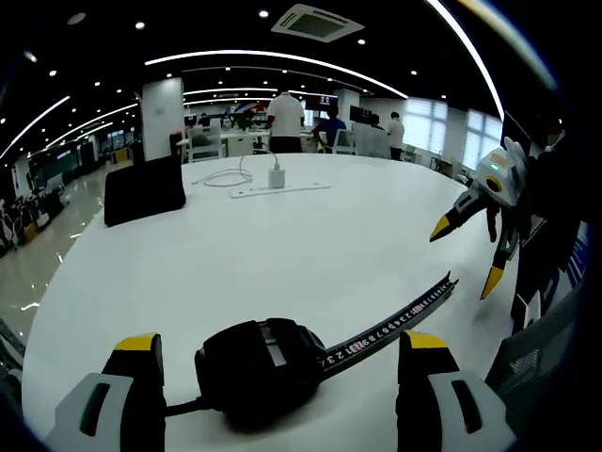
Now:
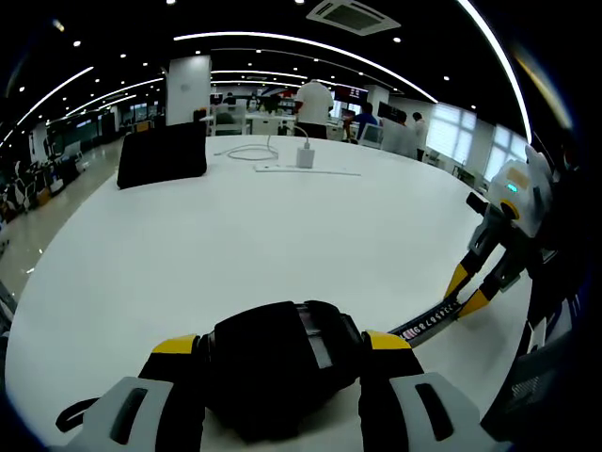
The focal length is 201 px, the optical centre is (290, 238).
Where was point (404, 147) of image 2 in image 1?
[379, 148]
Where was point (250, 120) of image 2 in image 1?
[225, 139]
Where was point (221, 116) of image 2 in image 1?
[196, 138]
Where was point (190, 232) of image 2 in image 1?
[177, 264]
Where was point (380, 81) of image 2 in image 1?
[349, 84]
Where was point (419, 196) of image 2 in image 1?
[392, 198]
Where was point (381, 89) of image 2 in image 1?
[351, 93]
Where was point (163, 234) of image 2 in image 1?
[154, 269]
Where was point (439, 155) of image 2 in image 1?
[415, 149]
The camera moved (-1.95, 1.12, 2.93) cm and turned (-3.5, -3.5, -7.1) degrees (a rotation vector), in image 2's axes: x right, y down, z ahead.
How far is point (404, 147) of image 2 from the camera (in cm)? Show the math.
Match in image 1: (379, 148)
Lens distortion: too large to triangulate
Depth ≈ 133.7 cm
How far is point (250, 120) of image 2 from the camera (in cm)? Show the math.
Match in image 1: (225, 139)
Lens distortion: too large to triangulate
Depth ≈ 272.6 cm
